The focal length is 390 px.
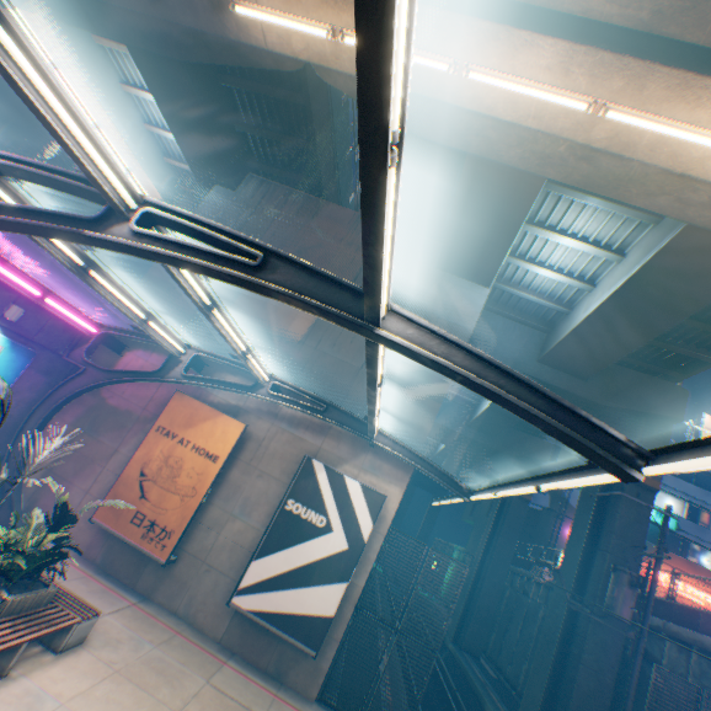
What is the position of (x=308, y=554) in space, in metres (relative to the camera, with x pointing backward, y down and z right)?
(-10.77, 5.51, -1.31)

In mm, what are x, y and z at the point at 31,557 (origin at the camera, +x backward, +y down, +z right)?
(-7218, 3756, -6003)

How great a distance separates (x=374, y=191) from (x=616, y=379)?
18.3m

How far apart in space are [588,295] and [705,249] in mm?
4682

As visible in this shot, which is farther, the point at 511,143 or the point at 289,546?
the point at 289,546

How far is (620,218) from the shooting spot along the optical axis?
11.6m

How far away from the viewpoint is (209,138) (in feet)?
47.8

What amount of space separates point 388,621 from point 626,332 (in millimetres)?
11944

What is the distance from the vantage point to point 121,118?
1678 centimetres

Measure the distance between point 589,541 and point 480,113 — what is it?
1643 centimetres

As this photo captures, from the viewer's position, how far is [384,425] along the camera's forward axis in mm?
12910

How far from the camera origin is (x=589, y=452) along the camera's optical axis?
12.9ft

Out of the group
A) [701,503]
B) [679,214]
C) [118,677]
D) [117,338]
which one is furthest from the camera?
[701,503]

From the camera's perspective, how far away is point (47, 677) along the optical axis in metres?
6.74

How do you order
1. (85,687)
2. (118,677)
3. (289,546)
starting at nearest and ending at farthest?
(85,687), (118,677), (289,546)

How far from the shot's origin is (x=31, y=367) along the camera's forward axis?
40.3 feet

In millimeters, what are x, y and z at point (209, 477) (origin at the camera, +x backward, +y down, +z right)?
(-11642, 3655, -4336)

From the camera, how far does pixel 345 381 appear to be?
1352 cm

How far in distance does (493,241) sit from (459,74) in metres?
5.96

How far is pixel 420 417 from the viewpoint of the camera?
12959 millimetres

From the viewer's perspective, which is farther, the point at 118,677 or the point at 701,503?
the point at 701,503

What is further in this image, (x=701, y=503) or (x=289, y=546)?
(x=701, y=503)

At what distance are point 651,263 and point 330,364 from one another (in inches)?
385
